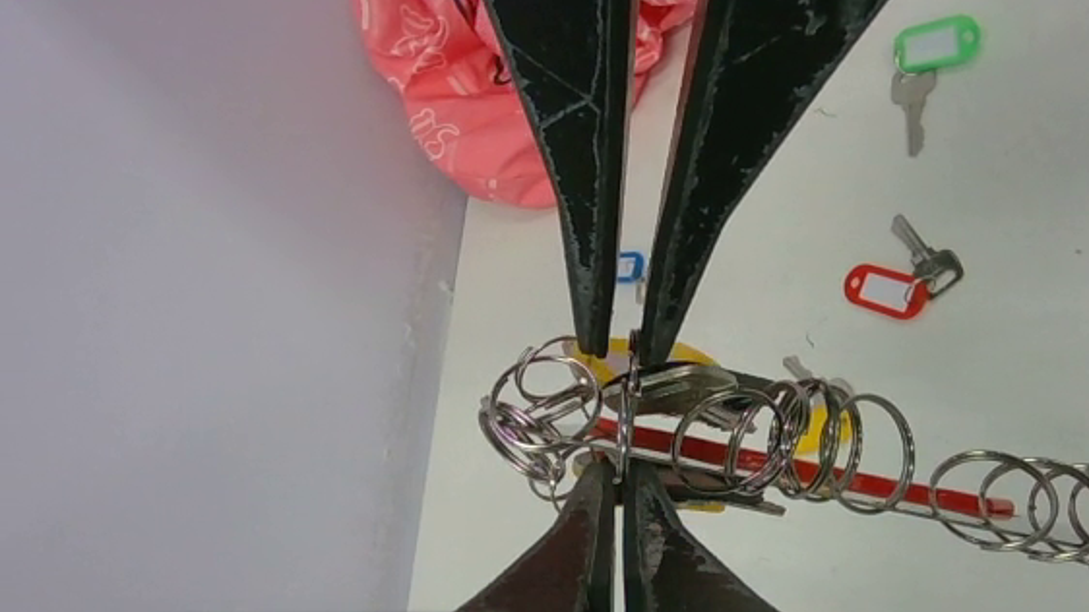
Guess the length of the green-tagged key at <931, 49>.
A: 127 mm B: 26 mm C: 74 mm D: 44 mm
D
How distant is the red-tagged key at <886, 289> from the green-tagged key at <931, 49>?
A: 74 mm B: 126 mm C: 214 mm D: 44 mm
B
Estimate the green-tagged key at <931, 49>'s real width, not how big it looks in the image.
A: 3 mm B: 6 mm C: 12 mm D: 25 mm
D
Tell me the distance from the viewpoint to the green-tagged key at <931, 49>.
A: 148 mm B: 92 mm C: 386 mm D: 239 mm
C
What's the depth to the tabletop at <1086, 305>?
A: 321 mm B: 198 mm
A
